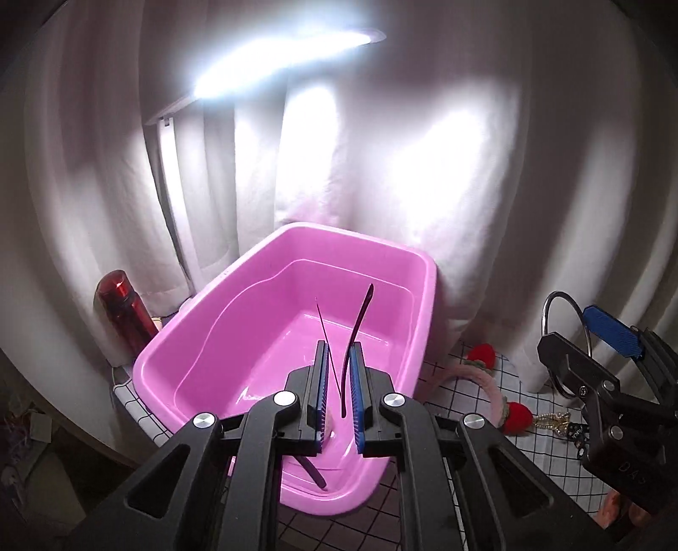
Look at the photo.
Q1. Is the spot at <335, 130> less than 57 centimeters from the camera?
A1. Yes.

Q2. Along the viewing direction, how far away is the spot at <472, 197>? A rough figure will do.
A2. Approx. 27 centimeters.

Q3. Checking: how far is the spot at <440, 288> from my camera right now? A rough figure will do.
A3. Approx. 37 centimeters.

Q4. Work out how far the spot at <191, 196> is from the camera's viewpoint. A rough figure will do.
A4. Approx. 41 centimeters.

